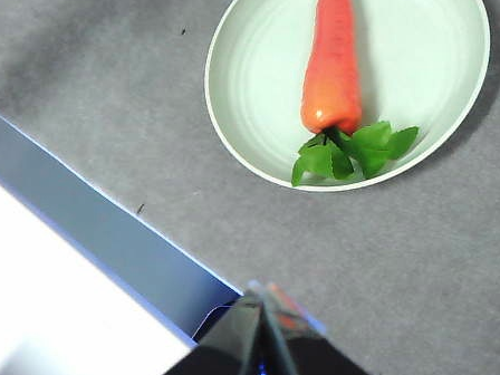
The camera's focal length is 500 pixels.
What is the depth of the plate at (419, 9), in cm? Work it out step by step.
True span ≈ 19.8 cm
Edge pixels: (207, 63), (487, 63)
Apparent span = 487 - 207 = 280 px
Depth = focal length * true span / apparent span = 500 * 19.8 / 280 = 35.4 cm
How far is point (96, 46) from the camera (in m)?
0.464
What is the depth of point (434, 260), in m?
0.323
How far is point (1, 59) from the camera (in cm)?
50.0
